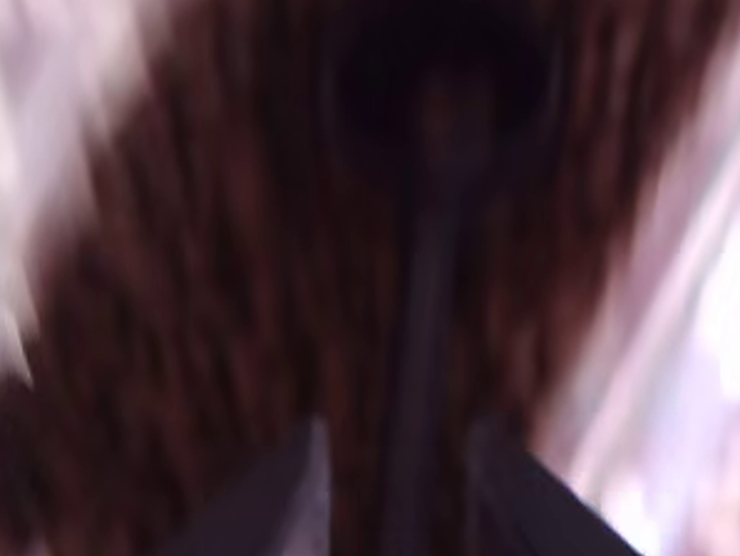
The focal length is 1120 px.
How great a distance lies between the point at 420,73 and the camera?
0.210m

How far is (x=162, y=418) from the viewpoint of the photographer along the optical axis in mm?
221

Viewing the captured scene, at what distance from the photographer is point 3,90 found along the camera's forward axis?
25.6 cm

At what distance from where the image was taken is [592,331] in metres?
0.214

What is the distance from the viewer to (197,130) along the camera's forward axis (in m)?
0.220

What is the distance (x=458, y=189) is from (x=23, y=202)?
107mm

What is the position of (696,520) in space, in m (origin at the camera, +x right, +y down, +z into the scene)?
(0.074, 0.054, 0.257)

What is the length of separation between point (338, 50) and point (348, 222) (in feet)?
0.109

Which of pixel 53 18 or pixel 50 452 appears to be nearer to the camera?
pixel 50 452

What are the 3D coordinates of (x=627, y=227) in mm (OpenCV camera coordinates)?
(49, -10, 213)

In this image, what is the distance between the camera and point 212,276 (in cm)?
22.2

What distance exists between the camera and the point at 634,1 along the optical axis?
0.205 meters

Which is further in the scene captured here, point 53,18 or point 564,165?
point 53,18

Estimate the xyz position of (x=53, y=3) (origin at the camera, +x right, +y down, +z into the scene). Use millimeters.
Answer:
(-72, -63, 254)

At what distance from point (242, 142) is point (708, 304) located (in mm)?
112

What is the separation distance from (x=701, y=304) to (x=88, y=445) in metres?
0.136

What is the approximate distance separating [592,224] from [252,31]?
75 millimetres

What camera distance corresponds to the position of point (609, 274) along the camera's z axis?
8.45 inches

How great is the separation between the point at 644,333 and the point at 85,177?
0.127 metres

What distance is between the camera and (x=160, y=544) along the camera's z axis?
0.714ft
